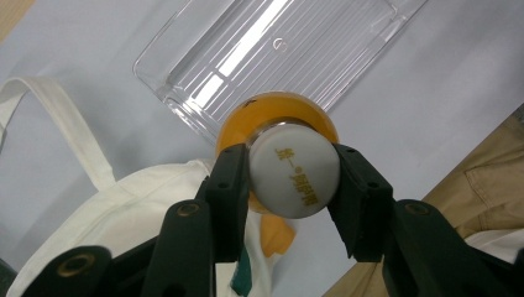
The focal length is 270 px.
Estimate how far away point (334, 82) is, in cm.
32.0
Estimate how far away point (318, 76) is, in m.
0.319
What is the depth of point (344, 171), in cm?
8.8
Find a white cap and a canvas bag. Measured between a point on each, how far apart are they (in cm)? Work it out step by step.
White cap: pixel (293, 157), depth: about 9.0 cm
Canvas bag: pixel (116, 219), depth: about 29.9 cm
Offset in the image plane: about 19.0 cm
Depth offset = 29.9 - 9.0 = 20.9 cm
Straight-line distance = sqrt(offset in the image plane^2 + depth offset^2) = sqrt(19.0^2 + 20.9^2) = 28.2 cm
